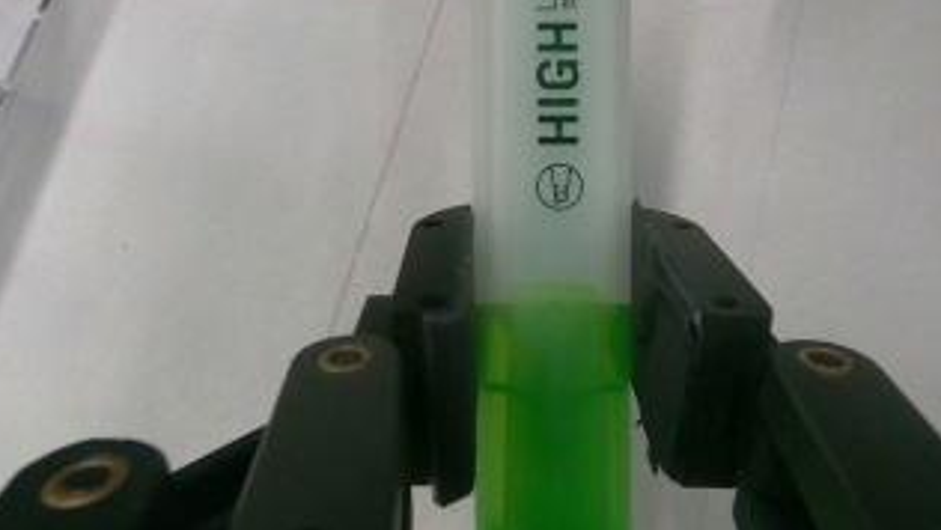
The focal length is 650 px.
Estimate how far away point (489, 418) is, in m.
0.089
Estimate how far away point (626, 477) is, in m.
0.091
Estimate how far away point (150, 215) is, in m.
0.168
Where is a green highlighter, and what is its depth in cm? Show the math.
Pixel: (552, 10)
Endpoints: (479, 268), (631, 267)
Size in pixels = sqrt((631 - 479)^2 + (268 - 267)^2) = 152 px
Real size ≈ 2.1 cm
Distance from the camera = focal length * real size / size in pixels = 650 * 2.1 / 152 = 9.0 cm
